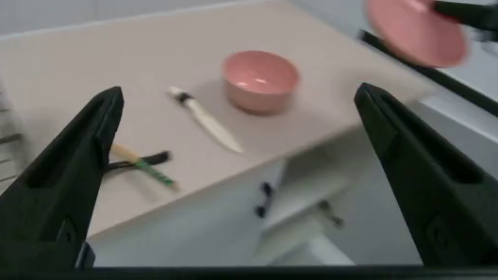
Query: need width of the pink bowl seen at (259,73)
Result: 141 millimetres
